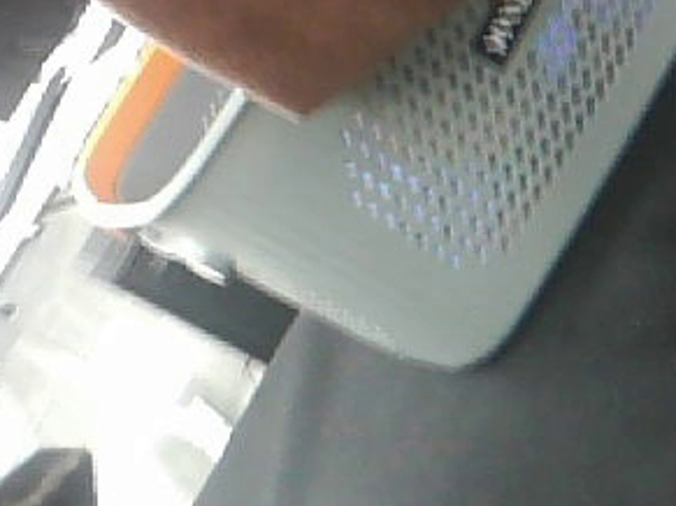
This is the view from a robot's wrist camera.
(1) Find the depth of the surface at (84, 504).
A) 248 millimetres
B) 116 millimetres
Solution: B
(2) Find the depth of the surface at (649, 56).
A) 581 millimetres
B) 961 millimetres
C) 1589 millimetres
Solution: A
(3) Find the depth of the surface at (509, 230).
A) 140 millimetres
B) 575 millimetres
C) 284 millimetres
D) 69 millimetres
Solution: B
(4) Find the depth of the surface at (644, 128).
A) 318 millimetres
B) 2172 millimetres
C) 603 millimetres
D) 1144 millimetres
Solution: C
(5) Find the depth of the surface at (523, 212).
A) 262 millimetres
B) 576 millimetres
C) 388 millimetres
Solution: B
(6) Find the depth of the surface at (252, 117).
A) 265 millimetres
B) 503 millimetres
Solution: B
